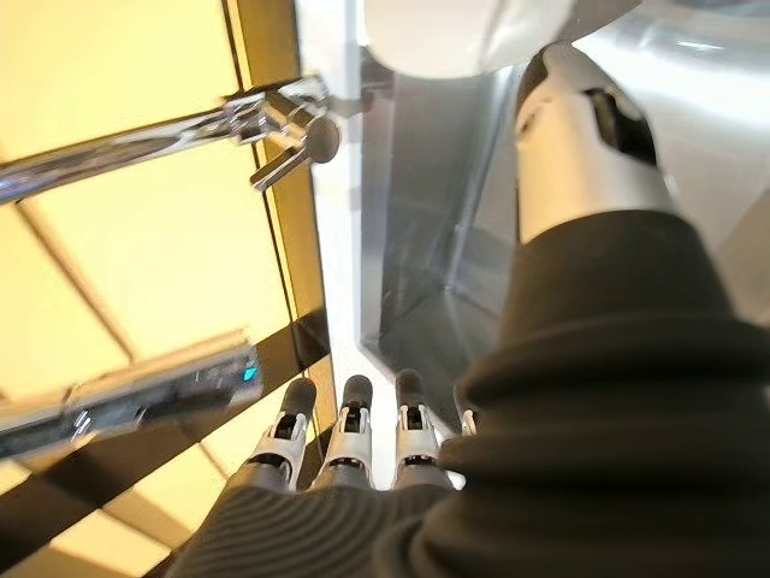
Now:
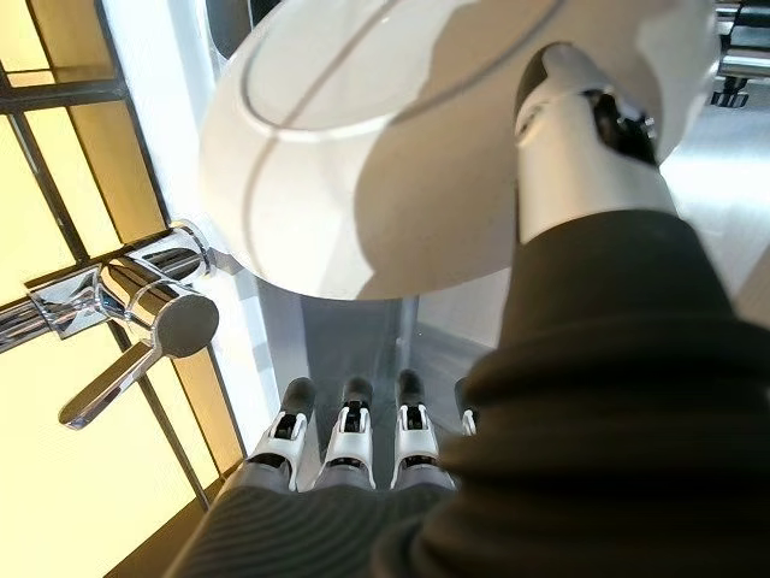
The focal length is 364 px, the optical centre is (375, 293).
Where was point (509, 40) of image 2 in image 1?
out of view
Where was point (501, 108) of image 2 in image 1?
out of view
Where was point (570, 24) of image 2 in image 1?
out of view
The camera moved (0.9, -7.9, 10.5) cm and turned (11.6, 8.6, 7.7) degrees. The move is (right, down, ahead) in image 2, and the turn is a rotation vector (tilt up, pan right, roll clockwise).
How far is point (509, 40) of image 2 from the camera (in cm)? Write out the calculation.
In image 1: out of view, so can't triangulate
Estimated depth ≈ 9.6 cm
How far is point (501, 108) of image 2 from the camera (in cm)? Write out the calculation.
In image 1: out of view, so can't triangulate
Estimated depth ≈ 9.3 cm
